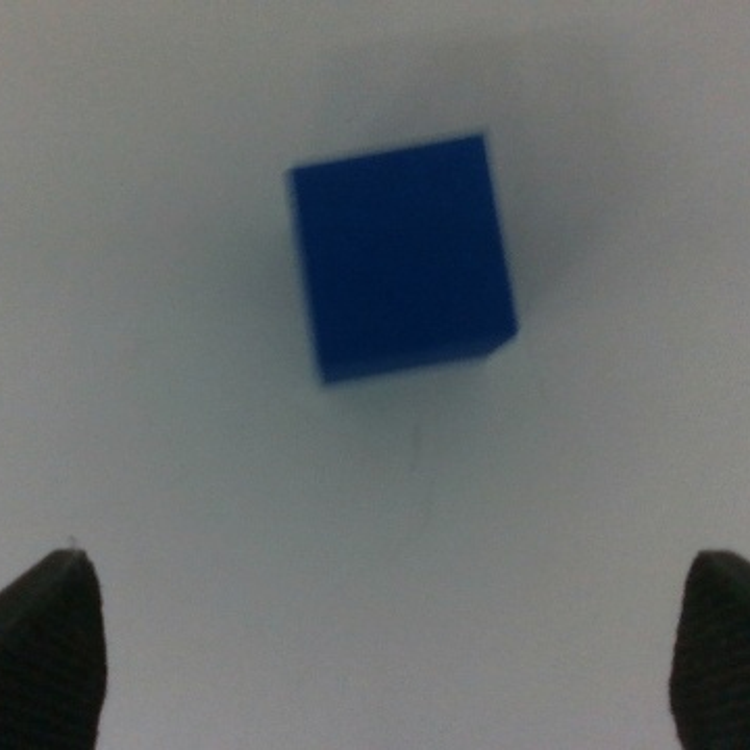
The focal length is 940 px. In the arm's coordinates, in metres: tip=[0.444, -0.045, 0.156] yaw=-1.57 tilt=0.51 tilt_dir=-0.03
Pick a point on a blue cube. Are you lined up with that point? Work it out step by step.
Blue cube: at (409, 298)
Going straight down, the gripper lands at: (348, 574)
Error right in the picture ≈ 0.012 m
Error up in the picture ≈ 0.066 m
Picture right, in the arm's axes = (cos(yaw), sin(yaw)) = (cos(-1.57), sin(-1.57)) = (0.001, -1.000)
Picture up, in the arm's axes = (-sin(yaw), cos(yaw)) = (1.000, 0.001)
Move = error right × picture right + error up × picture up = 0.012 × (0.001, -1.000) + 0.066 × (1.000, 0.001) = (0.066, -0.012) m
New position = tip + move = (0.444, -0.045) + (0.066, -0.012) = (0.510, -0.057) m
Distance to move = √(0.066² + (-0.012)²) = 0.067 m
Lined up (within 0.02 m)? 0.067 ≥ 0.02, so no
